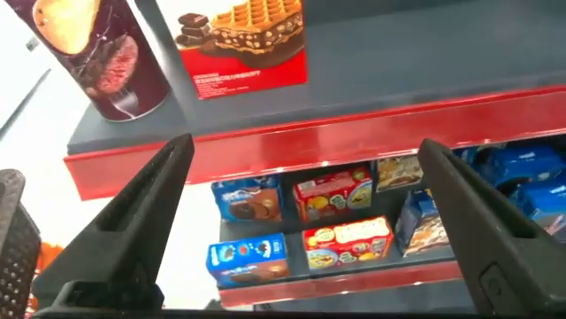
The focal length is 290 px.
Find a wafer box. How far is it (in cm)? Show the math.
Location: (239, 36)
Opposite edges: (178, 49), (304, 43)
Size in the image = sqrt((304 - 178)^2 + (49 - 43)^2) = 126 px
Real size ≈ 8.7 cm
Distance = focal length * real size / size in the image = 290 * 8.7 / 126 = 20.0 cm
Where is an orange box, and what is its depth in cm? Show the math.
Location: (355, 242)
Opposite edges: (306, 251), (392, 235)
Size in the image = sqrt((392 - 306)^2 + (251 - 235)^2) = 87 px
Real size ≈ 13.7 cm
Distance = focal length * real size / size in the image = 290 * 13.7 / 87 = 45.7 cm
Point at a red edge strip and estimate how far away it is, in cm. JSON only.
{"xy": [440, 271], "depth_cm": 48.8}
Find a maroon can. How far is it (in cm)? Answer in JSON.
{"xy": [89, 31], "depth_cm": 17.7}
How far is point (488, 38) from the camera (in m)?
0.247
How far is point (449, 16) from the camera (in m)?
0.277
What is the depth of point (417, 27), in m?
0.269
